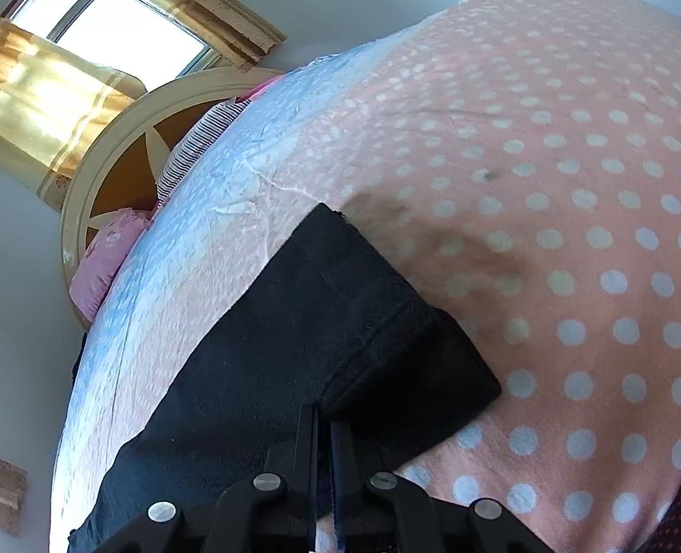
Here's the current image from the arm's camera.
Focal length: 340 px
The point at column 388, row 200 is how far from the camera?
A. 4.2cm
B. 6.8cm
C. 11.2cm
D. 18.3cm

D

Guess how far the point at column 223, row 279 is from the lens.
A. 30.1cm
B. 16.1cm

A

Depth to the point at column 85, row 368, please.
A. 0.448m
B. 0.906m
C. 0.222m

B

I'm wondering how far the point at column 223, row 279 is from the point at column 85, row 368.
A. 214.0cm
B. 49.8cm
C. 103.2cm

C

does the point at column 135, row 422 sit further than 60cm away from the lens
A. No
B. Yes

A

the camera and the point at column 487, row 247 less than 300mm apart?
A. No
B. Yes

B

